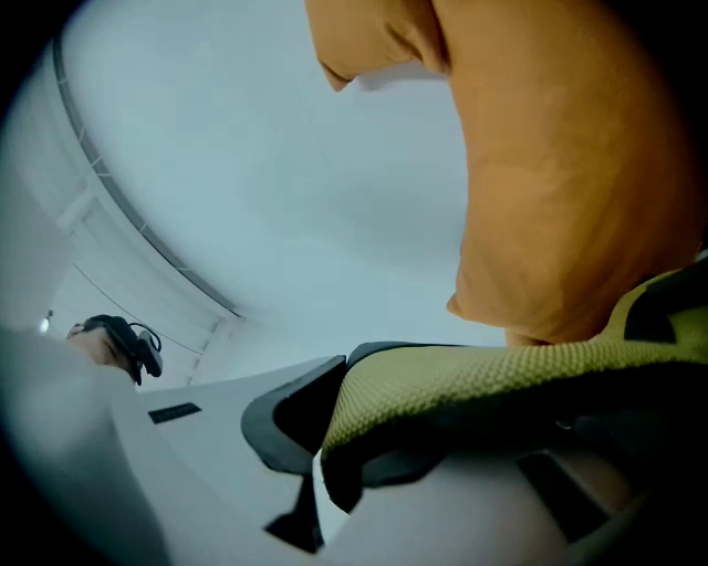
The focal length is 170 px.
The surface at <355, 123> appears at a camera distance of twenty-three centimetres.
Out of the surface at <218, 286> and the surface at <211, 335>, closest to the camera is the surface at <218, 286>.
The distance from the surface at <210, 273> to the surface at <355, 123> is one hundred forty centimetres.
The estimated distance from the surface at <217, 282> to the surface at <220, 364> is ninety-four centimetres.
Looking through the camera, the surface at <217, 282> is about one hundred fourteen centimetres away.
